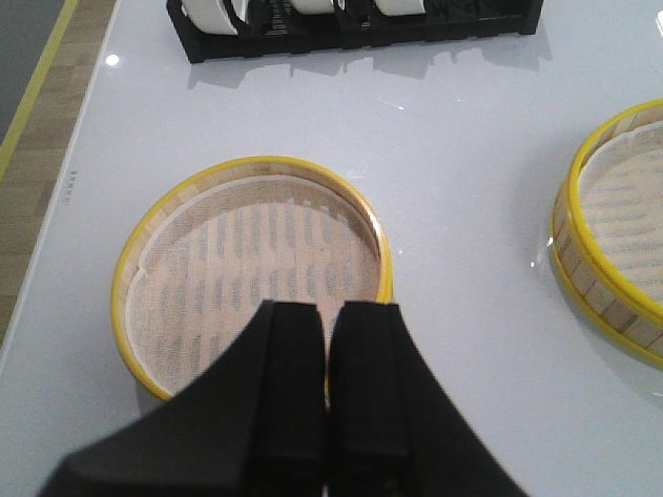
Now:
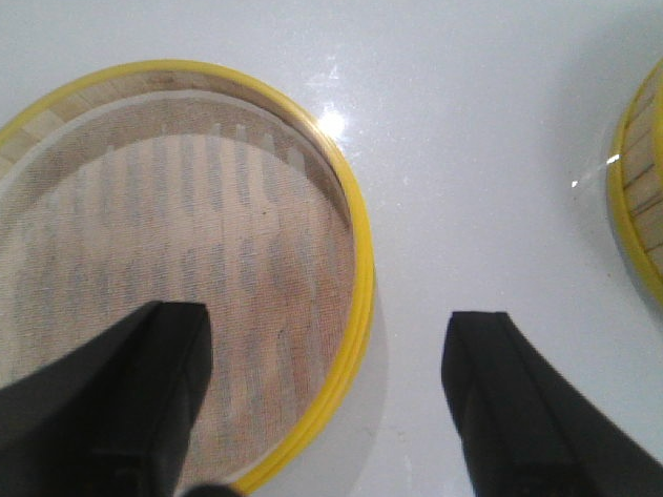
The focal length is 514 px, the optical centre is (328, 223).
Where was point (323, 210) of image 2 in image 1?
[360, 247]
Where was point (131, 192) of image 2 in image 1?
[237, 237]
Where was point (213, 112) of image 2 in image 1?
[292, 189]
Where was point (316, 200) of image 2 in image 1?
[356, 241]
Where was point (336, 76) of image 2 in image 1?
[367, 172]
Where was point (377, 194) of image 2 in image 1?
[395, 244]
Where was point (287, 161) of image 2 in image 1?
[336, 218]
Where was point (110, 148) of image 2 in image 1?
[225, 210]
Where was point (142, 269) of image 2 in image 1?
[243, 283]
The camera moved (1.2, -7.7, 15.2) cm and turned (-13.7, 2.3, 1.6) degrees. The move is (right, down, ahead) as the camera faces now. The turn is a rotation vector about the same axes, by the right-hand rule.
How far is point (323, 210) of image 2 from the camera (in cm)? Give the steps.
Same point in image 1: (360, 247)
Lens distortion: small
With the camera's turn undone = (360, 247) rotated by (13.7, -2.3, -1.6) degrees = (339, 122)
Shift in y = 122 - 210 = -88 px
Pixels from centre = 122 - 223 = -101 px
Depth = (focal length * move down - pixels from centre * move ahead) / shift = (514 * (-7.7) - (-101) * 15.2) / (-88) = (-3957.8 - (-1535.2)) / (-88) = -2422.6 / (-88) = 27.5 cm
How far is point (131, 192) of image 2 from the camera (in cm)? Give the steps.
Same point in image 1: (237, 237)
Lens distortion: small
With the camera's turn undone = (237, 237) rotated by (13.7, -2.3, -1.6) degrees = (212, 115)
Shift in x = 212 - 131 = 81 px
Pixels from centre = 212 - 328 = -116 px
Depth = (focal length * move right - pixels from centre * move ahead) / shift = (514 * 1.2 - (-116) * 15.2) / 81 = (616.8 - (-1763.2)) / 81 = 2380 / 81 = 29.4 cm
